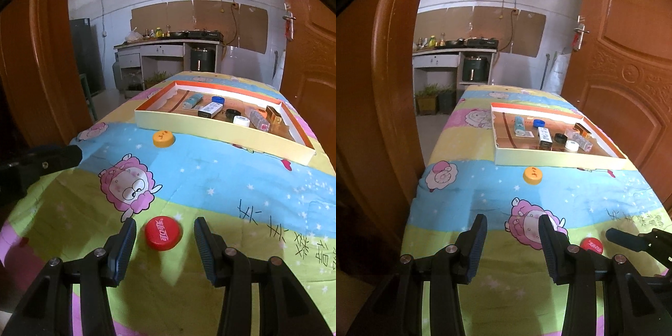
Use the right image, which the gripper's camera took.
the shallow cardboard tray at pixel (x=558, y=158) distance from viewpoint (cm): 27
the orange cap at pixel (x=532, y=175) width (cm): 3
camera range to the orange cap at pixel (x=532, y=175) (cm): 24
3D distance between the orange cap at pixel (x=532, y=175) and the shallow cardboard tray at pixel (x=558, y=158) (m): 0.06
